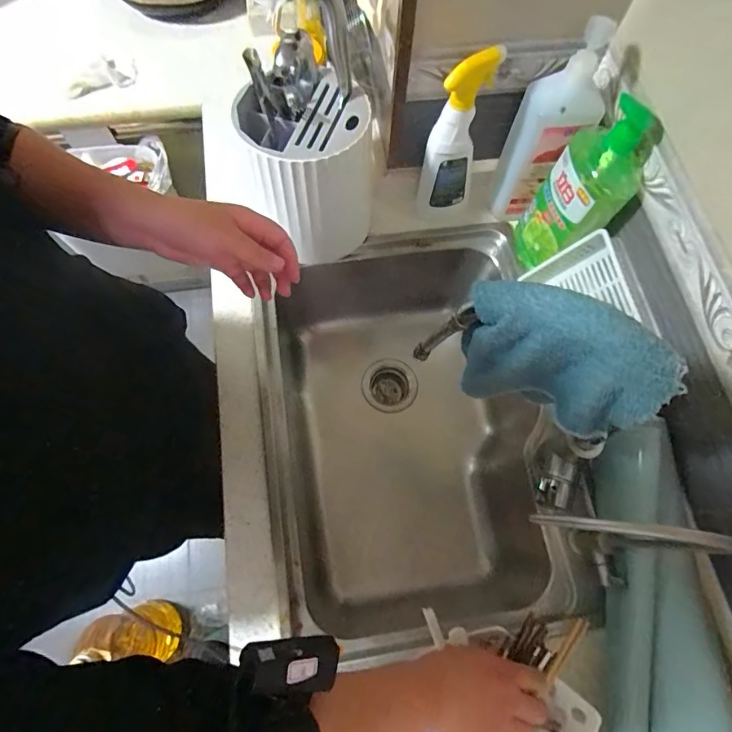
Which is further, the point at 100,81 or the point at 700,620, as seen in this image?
the point at 100,81

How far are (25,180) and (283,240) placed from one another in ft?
0.666

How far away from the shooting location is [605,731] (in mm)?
515

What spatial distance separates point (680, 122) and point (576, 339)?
355mm

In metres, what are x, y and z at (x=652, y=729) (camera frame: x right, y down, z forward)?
(0.312, 0.396, 0.492)

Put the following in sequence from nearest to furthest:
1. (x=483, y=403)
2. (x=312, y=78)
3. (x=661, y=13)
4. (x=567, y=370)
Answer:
(x=567, y=370), (x=661, y=13), (x=312, y=78), (x=483, y=403)

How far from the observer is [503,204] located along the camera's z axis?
2.360ft

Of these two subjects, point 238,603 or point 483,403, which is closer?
point 238,603

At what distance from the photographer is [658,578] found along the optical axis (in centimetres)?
54.0

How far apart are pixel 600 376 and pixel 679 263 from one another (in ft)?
0.884

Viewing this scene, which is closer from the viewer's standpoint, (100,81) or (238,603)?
(238,603)

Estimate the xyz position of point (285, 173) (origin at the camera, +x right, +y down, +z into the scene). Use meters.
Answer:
(-0.097, -0.233, 0.548)

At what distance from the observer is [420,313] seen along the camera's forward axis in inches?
33.93

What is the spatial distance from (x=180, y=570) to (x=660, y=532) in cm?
120.1

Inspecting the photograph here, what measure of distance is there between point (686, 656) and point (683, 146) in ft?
1.866

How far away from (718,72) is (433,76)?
1.002 ft

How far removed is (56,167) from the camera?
1.149 ft

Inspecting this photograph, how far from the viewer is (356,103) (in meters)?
0.568

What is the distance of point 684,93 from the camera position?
0.497 m

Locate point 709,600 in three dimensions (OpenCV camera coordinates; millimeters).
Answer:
(393, 269, 517)

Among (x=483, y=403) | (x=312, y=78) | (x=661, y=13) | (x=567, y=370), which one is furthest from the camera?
(x=483, y=403)

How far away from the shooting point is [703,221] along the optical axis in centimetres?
49.3

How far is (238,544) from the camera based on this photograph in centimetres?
58.3
